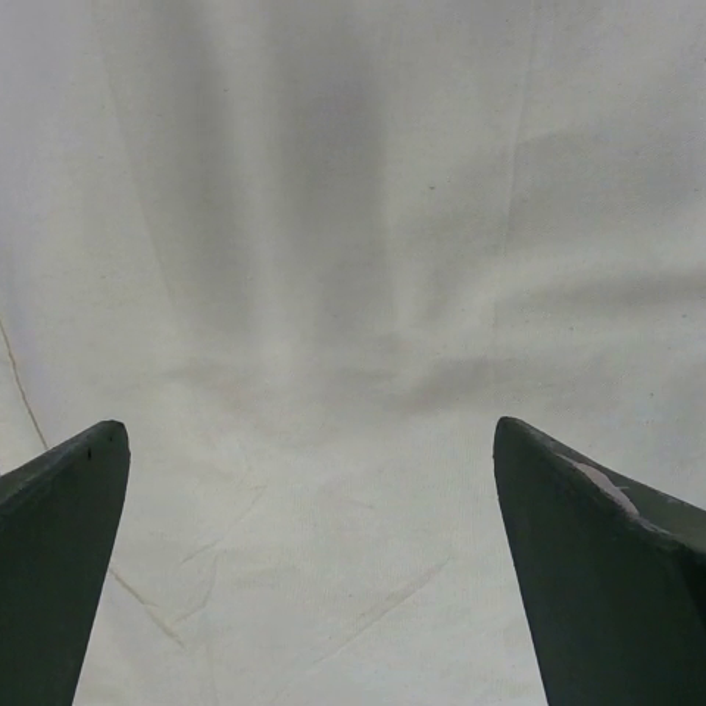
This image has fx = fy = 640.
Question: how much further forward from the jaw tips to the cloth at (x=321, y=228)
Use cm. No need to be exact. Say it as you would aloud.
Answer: eight centimetres

